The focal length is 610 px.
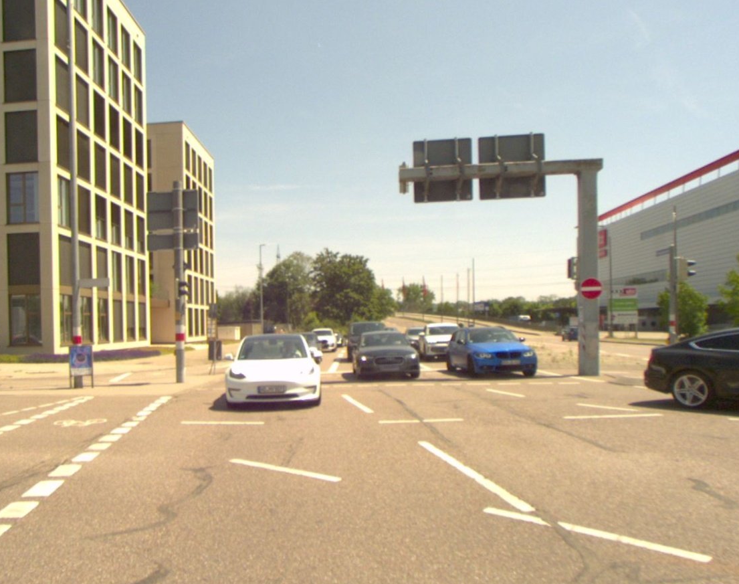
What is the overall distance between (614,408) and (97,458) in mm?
9258

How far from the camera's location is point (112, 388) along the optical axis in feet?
56.7

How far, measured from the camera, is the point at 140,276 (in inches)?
1817

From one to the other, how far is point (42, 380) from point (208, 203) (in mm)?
53580

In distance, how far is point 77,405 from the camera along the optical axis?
525 inches

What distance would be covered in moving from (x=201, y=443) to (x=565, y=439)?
5112 millimetres

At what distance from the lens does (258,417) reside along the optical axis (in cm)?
1100

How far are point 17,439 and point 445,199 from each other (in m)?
13.3

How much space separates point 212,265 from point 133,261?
86.4 ft

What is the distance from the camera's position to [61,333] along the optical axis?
107 ft

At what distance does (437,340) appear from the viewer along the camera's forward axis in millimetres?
26646

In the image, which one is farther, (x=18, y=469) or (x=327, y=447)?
(x=327, y=447)

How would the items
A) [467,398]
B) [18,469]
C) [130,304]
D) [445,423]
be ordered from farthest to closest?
[130,304], [467,398], [445,423], [18,469]

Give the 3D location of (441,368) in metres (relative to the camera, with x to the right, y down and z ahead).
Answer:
(2.43, 2.91, 23.67)

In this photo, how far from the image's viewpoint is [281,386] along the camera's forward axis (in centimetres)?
1179

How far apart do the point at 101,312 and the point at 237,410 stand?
31.9 m

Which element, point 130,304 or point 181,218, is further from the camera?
point 130,304

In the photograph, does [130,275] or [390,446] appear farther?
[130,275]

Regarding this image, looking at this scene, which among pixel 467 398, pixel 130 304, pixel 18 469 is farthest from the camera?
pixel 130 304

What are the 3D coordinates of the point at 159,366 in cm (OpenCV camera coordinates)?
(-1073, 375, 2910)

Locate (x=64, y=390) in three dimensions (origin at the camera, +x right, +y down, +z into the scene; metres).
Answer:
(-9.37, 2.96, 17.06)

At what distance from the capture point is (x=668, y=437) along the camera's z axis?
9217mm

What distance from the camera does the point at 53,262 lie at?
32193mm
